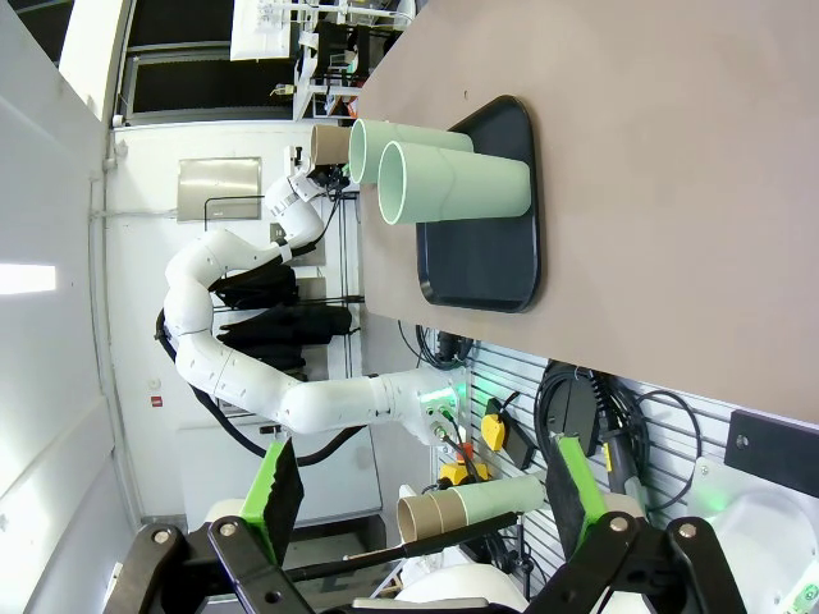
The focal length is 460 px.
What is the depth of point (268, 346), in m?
3.785
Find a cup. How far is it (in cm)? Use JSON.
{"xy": [428, 184], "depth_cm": 43.9}
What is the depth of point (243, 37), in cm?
251.7
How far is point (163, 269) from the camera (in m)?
3.688
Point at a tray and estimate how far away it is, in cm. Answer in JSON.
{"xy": [476, 262], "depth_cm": 63.5}
